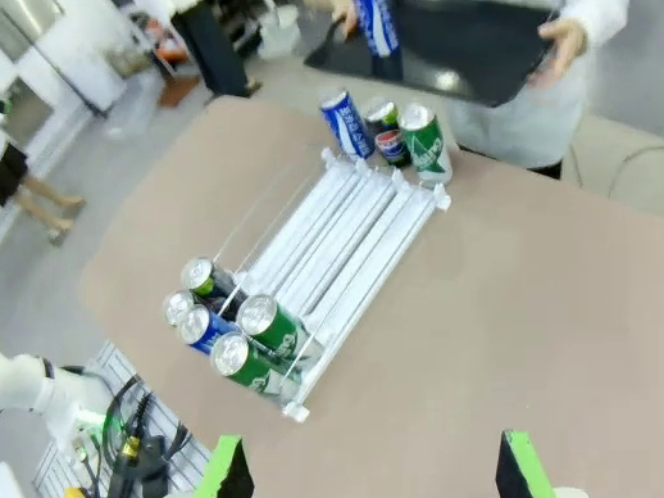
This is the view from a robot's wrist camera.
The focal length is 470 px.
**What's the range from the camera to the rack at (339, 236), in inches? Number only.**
27.5

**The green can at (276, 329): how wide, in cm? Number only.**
4.8

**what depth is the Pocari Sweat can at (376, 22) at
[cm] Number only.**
66.0

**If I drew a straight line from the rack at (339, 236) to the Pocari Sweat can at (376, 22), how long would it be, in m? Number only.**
0.354

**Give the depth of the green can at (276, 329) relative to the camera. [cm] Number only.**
51.7

